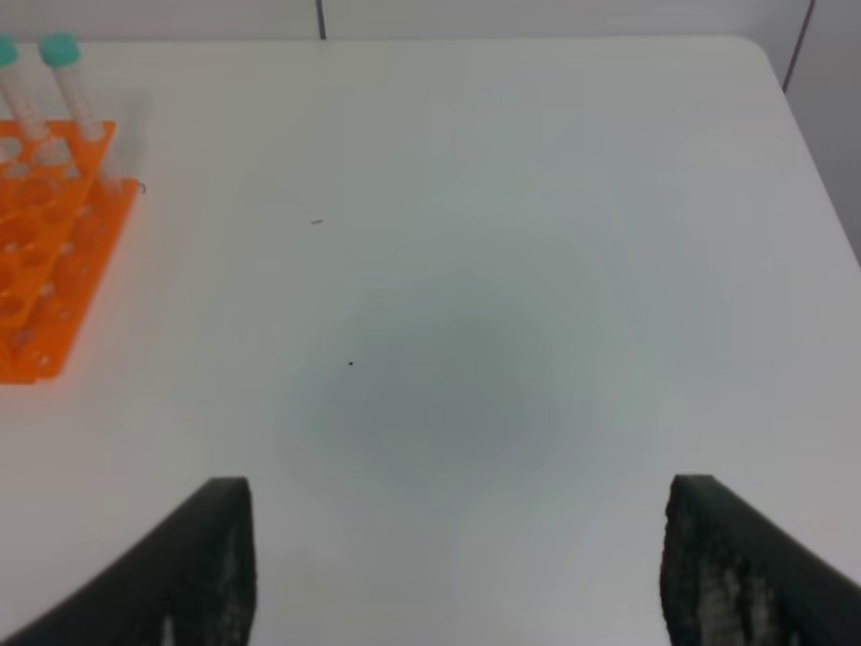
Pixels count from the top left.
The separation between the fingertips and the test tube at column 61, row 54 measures 44.2 centimetres.
